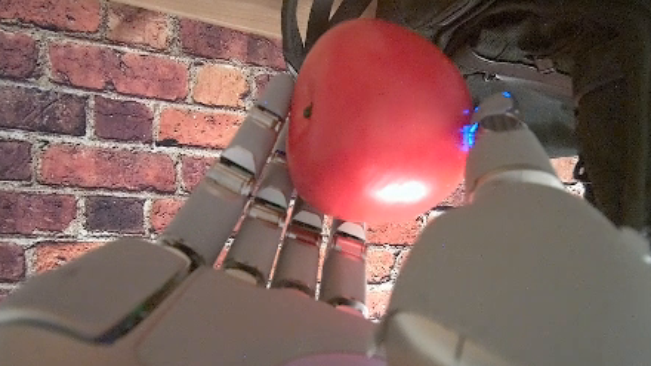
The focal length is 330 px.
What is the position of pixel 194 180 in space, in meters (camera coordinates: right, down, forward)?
(-0.218, -0.003, 0.548)

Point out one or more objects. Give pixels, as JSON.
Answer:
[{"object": "backpack", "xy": [586, 37]}, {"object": "ball", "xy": [379, 122]}]

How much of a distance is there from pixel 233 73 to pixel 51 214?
34.4 cm

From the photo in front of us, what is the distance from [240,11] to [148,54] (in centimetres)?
16.3

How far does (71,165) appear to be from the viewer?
502 millimetres

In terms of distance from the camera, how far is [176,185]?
0.543 m

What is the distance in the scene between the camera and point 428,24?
0.880 feet

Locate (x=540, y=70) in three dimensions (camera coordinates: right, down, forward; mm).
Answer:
(173, -82, 272)

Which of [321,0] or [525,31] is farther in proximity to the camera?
[321,0]

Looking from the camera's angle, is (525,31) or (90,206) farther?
(90,206)

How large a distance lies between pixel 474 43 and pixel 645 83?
131 millimetres

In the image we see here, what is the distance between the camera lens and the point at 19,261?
0.484 meters

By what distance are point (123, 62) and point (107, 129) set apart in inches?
3.82

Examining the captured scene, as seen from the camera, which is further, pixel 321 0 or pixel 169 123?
pixel 169 123

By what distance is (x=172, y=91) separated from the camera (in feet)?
1.768

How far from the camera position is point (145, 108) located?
0.528 meters

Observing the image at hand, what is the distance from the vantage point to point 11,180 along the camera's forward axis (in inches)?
18.95

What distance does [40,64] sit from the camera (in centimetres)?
48.7
